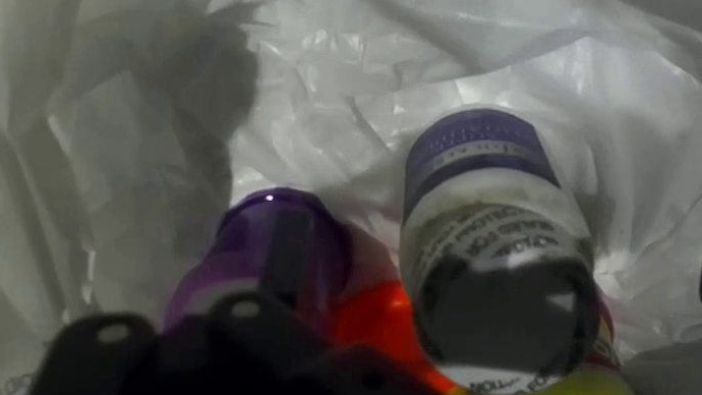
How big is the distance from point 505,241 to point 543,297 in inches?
0.57

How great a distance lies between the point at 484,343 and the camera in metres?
0.16

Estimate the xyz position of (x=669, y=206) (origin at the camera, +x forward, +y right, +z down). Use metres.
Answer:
(0.231, 0.099, 0.003)

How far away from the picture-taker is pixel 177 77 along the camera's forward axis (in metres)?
0.23

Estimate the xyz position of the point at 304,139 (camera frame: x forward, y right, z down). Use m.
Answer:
(0.234, -0.014, -0.018)

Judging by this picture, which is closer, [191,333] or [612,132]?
[191,333]

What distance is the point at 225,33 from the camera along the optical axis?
0.719 ft

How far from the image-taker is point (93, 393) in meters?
0.10

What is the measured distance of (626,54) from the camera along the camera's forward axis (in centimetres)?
21.0

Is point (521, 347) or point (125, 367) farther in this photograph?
point (521, 347)

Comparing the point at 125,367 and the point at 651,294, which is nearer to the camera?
the point at 125,367

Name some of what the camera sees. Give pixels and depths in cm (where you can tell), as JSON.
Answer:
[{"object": "orange-red container", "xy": [374, 330]}, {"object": "purple container", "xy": [247, 251]}, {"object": "grey-white jar", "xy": [500, 242], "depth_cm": 15.7}]

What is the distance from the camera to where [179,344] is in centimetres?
11.8

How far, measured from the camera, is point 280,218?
0.491ft

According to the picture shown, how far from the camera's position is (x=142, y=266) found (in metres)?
0.24

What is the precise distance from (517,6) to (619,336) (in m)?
0.12

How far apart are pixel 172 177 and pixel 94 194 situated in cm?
2.5
